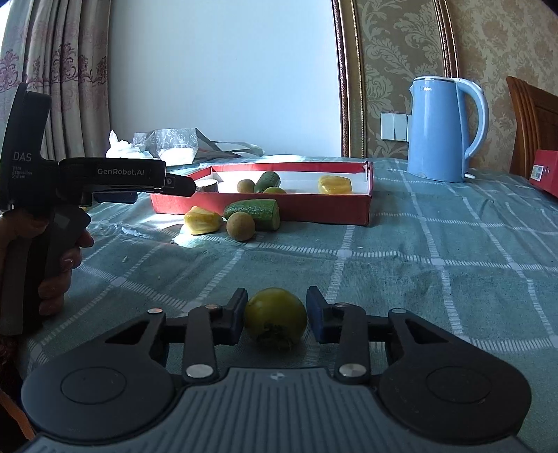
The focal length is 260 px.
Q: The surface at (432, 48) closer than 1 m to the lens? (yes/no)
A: yes
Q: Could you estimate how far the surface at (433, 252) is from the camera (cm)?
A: 21.5 cm
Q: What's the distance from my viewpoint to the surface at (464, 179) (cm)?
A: 45.6 cm
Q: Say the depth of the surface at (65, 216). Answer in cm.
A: 15.3 cm
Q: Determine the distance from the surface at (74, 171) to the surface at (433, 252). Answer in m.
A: 0.305 m
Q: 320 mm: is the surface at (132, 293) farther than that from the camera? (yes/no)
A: no
